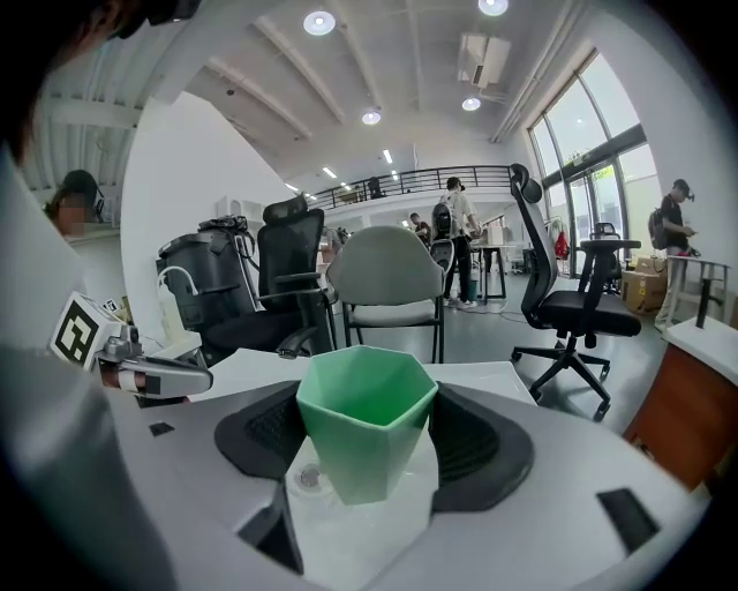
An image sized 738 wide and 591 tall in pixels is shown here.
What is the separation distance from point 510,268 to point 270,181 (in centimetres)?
596.3

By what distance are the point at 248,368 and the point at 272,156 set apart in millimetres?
6891

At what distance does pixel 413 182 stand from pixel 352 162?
2171 mm

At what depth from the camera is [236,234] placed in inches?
40.63

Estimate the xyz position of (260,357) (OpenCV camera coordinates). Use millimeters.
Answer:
(-295, 166, 404)

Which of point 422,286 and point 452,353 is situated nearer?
point 422,286

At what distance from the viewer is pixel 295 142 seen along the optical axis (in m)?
4.32

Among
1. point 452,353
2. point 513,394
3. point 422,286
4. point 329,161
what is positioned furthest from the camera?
point 329,161

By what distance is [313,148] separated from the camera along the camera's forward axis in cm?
456.0

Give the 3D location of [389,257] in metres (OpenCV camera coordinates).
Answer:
(0.060, -0.121, 0.561)

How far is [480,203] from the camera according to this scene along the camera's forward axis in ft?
14.64

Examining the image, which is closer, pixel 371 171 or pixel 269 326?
pixel 269 326

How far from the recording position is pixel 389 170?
5194 millimetres

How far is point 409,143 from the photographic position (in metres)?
4.65

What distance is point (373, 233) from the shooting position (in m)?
0.53

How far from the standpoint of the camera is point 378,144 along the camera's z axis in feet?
15.45

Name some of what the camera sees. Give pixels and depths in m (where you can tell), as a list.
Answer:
- grey chair (386, 268): 0.580 m
- white ceiling (230, 69)
- railed mezzanine (427, 179): 4.919 m

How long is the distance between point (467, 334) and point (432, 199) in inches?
191.55
